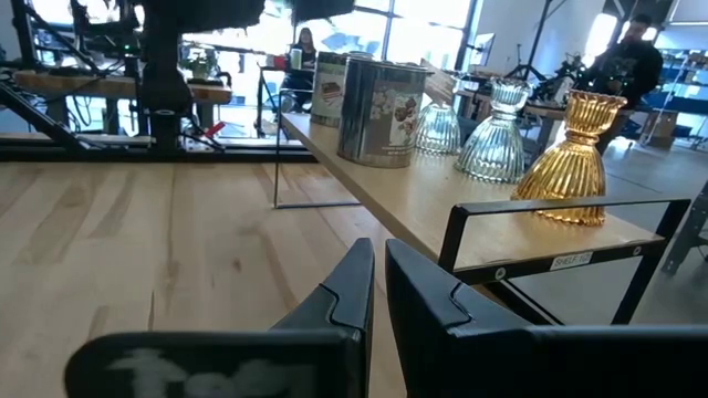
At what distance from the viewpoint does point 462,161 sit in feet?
1.172

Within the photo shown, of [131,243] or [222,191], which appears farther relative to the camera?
[222,191]

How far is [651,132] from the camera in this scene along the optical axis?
4064 millimetres

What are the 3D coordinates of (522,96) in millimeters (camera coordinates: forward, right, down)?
(328, 157, -94)

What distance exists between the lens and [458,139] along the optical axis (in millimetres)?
430

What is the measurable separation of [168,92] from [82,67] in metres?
1.296

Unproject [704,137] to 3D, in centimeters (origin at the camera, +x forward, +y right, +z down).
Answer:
(380.4, 376.3, -65.3)

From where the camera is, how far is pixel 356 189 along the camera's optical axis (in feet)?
0.936

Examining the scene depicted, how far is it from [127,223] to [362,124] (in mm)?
333

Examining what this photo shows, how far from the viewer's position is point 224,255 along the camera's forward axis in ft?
1.392

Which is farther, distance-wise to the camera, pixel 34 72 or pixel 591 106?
pixel 34 72

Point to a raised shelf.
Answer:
[444, 210]

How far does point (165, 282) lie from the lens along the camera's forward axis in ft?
1.201

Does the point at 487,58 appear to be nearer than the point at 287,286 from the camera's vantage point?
No

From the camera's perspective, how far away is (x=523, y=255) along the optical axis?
0.209 meters

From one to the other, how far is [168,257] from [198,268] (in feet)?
0.138

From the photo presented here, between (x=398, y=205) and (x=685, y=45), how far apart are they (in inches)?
206.72

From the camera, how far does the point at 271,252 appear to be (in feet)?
1.456
